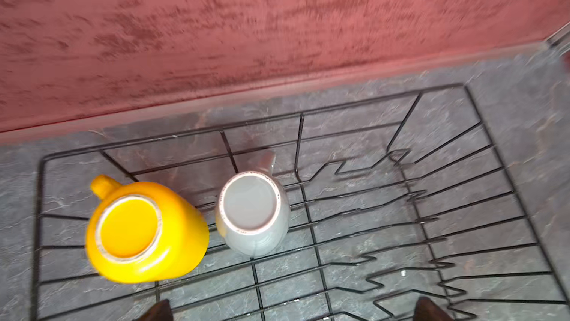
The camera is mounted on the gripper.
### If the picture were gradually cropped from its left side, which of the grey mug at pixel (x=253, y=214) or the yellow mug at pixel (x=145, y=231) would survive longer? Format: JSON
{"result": "the grey mug"}

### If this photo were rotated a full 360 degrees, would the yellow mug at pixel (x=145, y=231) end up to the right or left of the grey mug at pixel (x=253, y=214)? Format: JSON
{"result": "left"}

